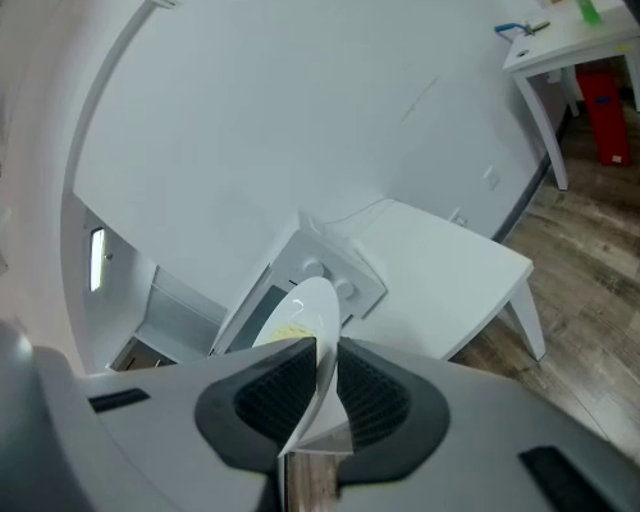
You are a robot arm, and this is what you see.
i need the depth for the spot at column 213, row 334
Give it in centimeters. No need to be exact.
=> roughly 369 centimeters
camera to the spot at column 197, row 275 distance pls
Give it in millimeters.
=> roughly 859 millimeters
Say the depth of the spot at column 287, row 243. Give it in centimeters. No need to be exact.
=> roughly 36 centimeters
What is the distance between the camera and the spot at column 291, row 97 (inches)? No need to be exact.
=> roughly 23 inches
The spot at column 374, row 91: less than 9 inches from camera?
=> no
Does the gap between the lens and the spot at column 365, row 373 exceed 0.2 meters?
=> no
